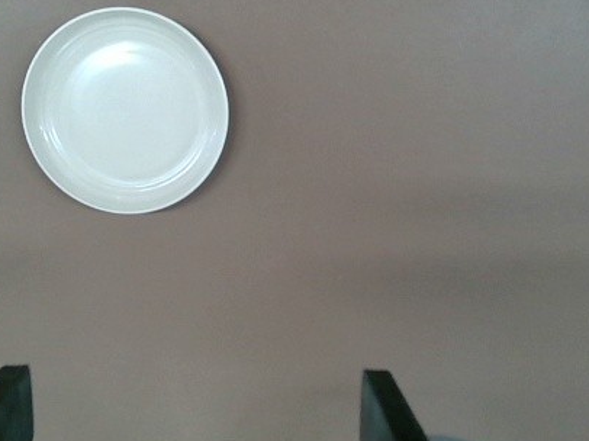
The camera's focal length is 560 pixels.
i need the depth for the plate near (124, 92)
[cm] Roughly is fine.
Depth: 55 cm.
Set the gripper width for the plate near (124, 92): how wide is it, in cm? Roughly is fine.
20 cm wide.
